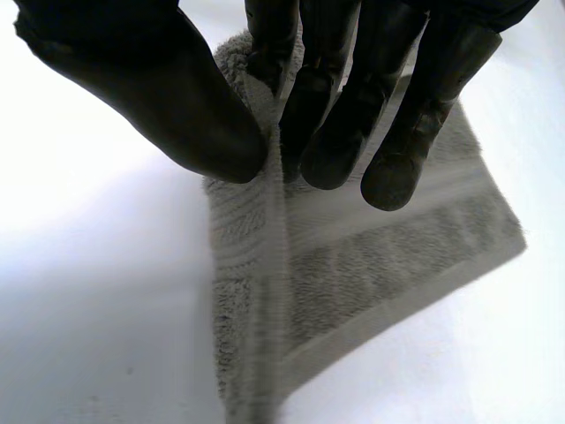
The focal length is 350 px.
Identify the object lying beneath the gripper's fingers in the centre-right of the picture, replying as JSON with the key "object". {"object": "towel"}
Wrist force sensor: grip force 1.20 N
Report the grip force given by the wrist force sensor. 1.20 N
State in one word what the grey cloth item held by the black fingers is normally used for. Drying
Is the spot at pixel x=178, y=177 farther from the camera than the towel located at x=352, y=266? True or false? False.
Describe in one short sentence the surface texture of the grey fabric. It has a fuzzy, looped pile with a smoother flat band running across it.
